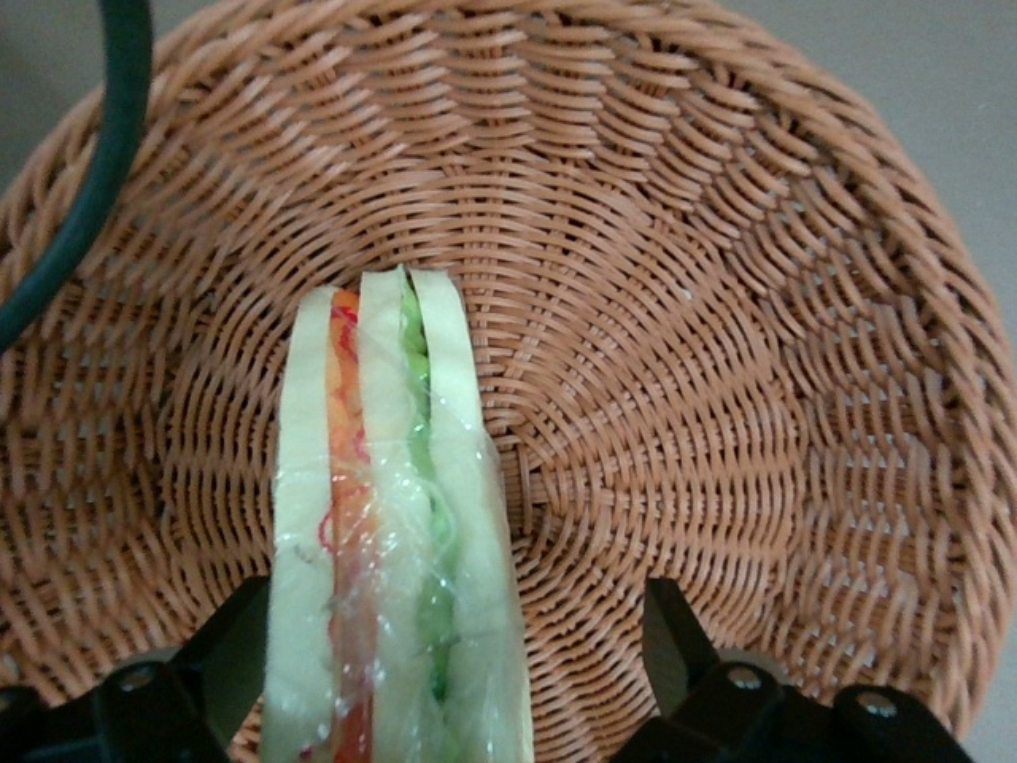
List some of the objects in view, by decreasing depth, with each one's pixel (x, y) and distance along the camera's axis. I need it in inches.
- brown wicker basket: [733, 344], 7.9 in
- wrapped sandwich: [396, 630], 4.7 in

